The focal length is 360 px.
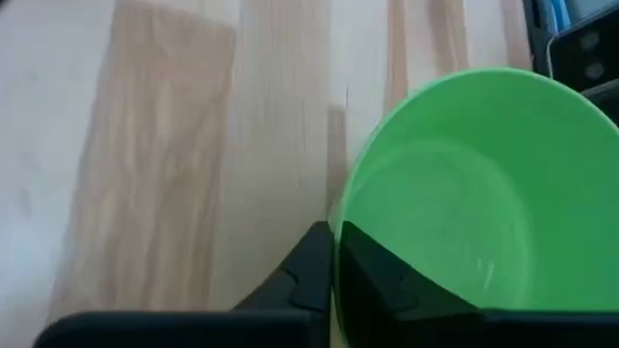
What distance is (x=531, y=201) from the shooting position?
154 millimetres

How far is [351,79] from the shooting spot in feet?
0.55

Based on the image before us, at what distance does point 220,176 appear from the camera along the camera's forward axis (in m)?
0.13

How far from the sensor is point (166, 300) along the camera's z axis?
0.12 meters

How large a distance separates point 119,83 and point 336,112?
0.284 feet

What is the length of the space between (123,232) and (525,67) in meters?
0.24

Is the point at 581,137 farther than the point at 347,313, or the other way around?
the point at 581,137

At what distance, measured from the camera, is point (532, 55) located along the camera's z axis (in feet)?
0.76

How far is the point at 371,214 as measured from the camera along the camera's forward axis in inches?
5.71

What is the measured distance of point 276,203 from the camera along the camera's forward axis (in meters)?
0.14

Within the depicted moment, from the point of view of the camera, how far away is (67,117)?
4.61 inches

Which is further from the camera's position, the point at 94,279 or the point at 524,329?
the point at 94,279

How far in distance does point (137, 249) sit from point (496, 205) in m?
0.14

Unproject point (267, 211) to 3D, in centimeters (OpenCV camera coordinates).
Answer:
(-1.6, 1.4, 13.7)

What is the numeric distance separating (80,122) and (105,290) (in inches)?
2.20

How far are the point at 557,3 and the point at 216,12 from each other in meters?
0.24

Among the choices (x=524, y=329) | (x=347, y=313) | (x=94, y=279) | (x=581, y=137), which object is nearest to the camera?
(x=524, y=329)

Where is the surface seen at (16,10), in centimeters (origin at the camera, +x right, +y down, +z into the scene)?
(-9.9, -5.5, 11.9)

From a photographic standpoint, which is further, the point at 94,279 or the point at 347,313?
the point at 94,279

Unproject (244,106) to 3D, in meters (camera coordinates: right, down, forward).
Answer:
(-0.026, -0.027, 0.144)

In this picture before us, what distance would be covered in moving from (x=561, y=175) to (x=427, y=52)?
9.0 cm

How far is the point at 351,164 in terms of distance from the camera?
0.518 ft

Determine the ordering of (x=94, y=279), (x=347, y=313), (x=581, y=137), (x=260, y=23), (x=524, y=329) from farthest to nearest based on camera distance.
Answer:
1. (x=260, y=23)
2. (x=581, y=137)
3. (x=94, y=279)
4. (x=347, y=313)
5. (x=524, y=329)
